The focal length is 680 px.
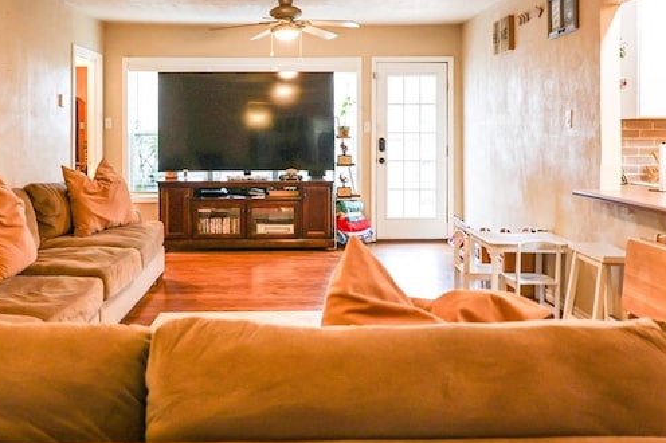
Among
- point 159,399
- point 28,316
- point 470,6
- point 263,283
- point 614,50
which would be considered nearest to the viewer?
point 159,399

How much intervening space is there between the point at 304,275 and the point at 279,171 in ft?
6.84

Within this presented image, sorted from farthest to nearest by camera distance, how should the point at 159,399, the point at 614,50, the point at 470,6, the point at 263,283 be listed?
the point at 470,6
the point at 263,283
the point at 614,50
the point at 159,399

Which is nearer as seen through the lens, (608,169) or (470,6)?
(608,169)

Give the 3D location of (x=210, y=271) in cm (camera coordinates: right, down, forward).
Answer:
(-112, 46, 611)

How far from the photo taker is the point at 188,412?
1.01 metres

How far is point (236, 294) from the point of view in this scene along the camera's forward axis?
516 cm

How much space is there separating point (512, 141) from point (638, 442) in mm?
5100

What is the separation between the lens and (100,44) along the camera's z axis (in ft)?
24.2

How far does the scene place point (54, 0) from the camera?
19.7ft

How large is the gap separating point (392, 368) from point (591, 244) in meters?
3.39

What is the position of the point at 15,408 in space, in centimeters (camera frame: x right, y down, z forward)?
(-48, 28, 101)

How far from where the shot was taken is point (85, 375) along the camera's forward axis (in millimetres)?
1034

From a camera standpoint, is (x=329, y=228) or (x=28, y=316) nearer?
(x=28, y=316)

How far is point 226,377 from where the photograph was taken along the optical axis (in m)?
1.02

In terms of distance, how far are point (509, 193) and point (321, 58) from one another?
2930mm

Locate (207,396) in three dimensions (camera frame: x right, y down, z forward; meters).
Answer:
(-0.19, 0.26, 1.02)

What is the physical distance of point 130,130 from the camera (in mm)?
7722

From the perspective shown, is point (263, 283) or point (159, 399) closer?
point (159, 399)

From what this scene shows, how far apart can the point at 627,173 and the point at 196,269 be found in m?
3.73

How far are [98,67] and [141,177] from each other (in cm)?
131

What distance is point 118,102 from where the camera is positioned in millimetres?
7620

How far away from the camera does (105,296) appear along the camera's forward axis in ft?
12.1
